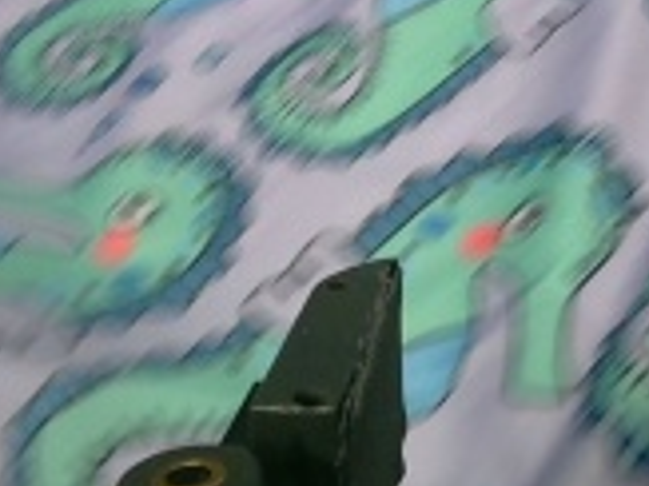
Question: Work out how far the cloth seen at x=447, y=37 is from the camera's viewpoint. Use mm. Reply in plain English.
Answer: It's about 199 mm away.

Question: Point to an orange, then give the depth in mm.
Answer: I can't spot any orange.

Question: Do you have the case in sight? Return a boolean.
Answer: False

